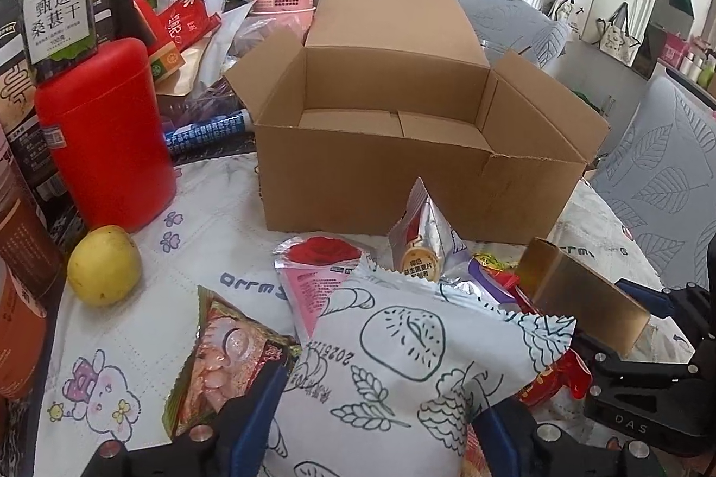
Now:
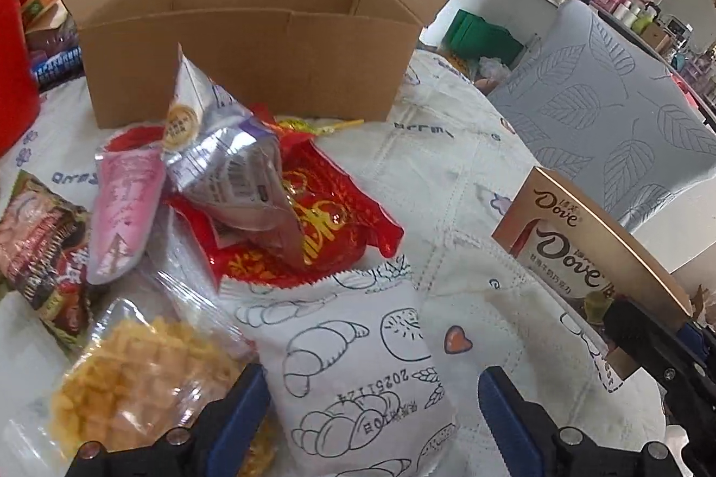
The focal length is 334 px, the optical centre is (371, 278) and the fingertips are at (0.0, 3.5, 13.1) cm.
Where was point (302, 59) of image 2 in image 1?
[489, 193]
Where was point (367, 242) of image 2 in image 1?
[561, 385]
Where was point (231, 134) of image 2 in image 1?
[482, 290]
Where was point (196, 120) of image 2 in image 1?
[438, 266]
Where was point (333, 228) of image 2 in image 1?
[543, 374]
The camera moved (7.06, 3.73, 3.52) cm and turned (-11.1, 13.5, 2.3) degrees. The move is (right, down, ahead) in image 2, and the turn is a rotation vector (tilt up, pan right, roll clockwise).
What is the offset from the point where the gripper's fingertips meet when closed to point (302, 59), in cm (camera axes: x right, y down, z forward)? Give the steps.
Same point in image 1: (489, 193)
Lens distortion: too large to triangulate
Depth ~ 17.5 cm
Right of the camera ~ -4.4 cm
Down from the camera ~ -13.9 cm
Offset = (right, down, depth) - fingertips = (-4.4, -13.9, 17.5) - (0.0, 3.5, 13.1) = (-4.4, -17.4, 4.4) cm
Would the fingertips close on that exact spot? no
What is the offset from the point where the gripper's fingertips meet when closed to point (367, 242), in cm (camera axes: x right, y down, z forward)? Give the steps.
Same point in image 1: (561, 385)
Lens distortion: too large to triangulate
Depth ~ 15.4 cm
Right of the camera = (x - centre x) * depth / focal length = (367 - 371) * 15.4 / 334 = -0.2 cm
Down from the camera = (y - centre y) * depth / focal length = (242 - 278) * 15.4 / 334 = -1.7 cm
Offset = (right, down, depth) - fingertips = (-0.2, -1.7, 15.4) - (0.0, 3.5, 13.1) = (-0.2, -5.2, 2.3) cm
Would the fingertips close on that exact spot? no
